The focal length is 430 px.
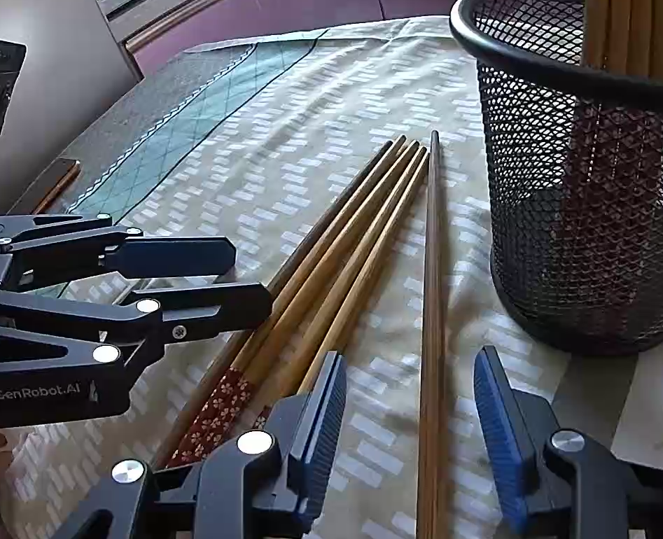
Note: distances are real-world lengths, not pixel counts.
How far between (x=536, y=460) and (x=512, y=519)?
13 millimetres

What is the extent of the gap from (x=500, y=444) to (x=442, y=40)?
0.964 ft

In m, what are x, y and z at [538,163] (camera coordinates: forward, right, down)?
(0.086, 0.045, -0.024)

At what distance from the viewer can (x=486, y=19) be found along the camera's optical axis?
9.8 cm

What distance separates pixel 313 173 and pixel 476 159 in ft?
0.29

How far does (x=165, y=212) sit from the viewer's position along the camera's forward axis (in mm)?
256

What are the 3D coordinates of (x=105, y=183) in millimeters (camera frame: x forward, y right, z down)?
(324, -194, -69)

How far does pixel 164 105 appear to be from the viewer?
1.281 feet

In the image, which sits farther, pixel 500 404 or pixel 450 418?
pixel 450 418

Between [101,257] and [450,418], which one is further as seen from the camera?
[101,257]

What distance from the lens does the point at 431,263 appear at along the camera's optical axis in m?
0.16

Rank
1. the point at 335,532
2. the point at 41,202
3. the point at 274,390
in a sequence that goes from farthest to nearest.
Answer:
the point at 41,202
the point at 274,390
the point at 335,532

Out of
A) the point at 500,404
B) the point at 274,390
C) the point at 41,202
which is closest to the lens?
the point at 500,404

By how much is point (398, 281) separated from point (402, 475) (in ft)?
0.25

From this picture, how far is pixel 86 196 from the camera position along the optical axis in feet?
1.06

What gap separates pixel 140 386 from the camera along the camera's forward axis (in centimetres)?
17.6

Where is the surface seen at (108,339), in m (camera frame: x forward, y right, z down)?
(0.116, -0.068, 0.021)

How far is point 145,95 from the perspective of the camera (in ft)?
1.44

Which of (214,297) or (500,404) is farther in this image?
(214,297)

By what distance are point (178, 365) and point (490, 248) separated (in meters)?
0.14

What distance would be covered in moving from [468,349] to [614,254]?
63 mm

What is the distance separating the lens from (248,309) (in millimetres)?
158

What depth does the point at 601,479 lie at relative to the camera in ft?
0.20
